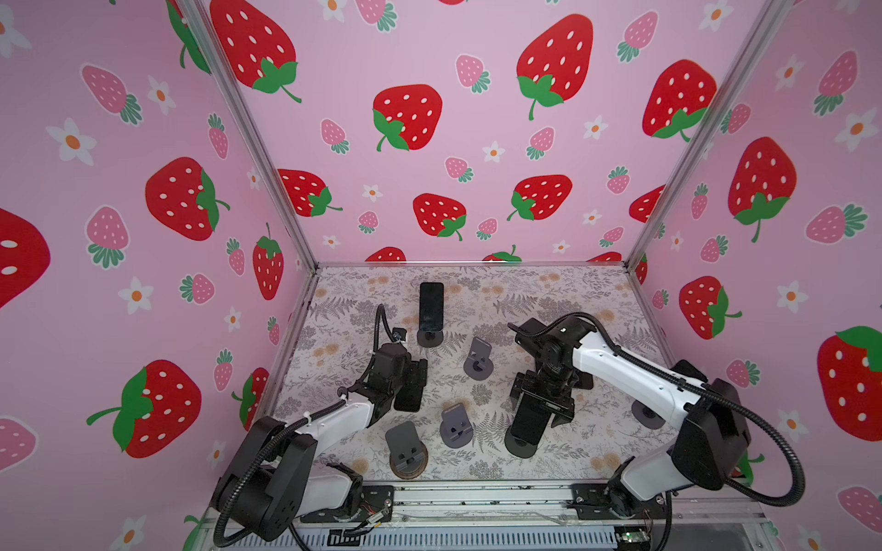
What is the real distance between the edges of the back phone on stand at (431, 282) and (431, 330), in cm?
14.0
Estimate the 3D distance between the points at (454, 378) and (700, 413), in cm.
61.6
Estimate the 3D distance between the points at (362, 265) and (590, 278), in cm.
83.5
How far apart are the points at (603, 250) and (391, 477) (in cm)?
101.2
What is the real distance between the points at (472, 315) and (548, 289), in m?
0.29
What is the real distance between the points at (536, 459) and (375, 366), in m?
0.46
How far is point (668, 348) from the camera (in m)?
1.07
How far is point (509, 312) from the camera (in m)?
1.10
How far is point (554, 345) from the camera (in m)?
0.59
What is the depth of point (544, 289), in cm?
116.0
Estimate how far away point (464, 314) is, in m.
1.09
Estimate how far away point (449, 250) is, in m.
1.23
